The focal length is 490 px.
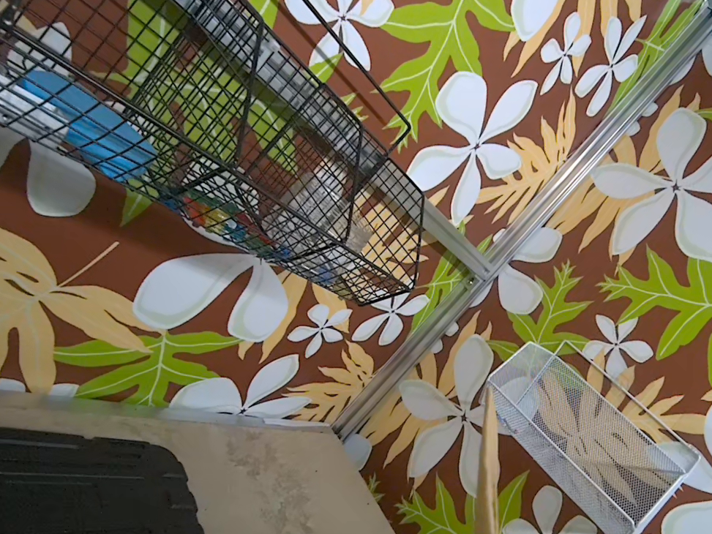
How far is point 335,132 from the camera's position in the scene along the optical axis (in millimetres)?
508

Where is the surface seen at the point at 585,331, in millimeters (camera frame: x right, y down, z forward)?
(352, 91, 697)

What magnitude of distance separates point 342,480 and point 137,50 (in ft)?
1.82

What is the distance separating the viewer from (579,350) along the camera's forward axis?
69.3cm

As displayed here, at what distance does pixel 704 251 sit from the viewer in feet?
2.04

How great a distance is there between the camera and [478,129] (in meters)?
0.64

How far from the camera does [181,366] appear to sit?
64.2 centimetres

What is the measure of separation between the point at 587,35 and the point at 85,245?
2.014 ft

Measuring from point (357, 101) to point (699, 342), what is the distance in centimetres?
53.1

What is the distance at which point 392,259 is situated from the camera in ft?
2.29

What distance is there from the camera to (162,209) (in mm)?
518

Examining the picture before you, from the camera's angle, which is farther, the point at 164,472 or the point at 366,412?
the point at 366,412

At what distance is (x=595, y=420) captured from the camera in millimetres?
643

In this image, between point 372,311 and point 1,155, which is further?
point 372,311

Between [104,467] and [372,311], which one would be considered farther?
[372,311]

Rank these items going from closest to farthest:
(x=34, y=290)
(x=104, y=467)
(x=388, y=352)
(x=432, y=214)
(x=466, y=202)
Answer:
(x=104, y=467) → (x=34, y=290) → (x=432, y=214) → (x=466, y=202) → (x=388, y=352)

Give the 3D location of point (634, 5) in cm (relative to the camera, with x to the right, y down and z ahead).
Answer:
(38.6, -34.2, 64.5)

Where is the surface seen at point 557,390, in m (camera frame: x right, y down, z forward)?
(0.306, 0.176, 0.692)

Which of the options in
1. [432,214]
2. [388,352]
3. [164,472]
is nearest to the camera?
[164,472]

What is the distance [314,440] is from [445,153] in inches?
17.61

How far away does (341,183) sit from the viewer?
554 millimetres

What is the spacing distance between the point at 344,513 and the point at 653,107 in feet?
2.51

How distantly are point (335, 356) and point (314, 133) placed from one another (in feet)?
1.23
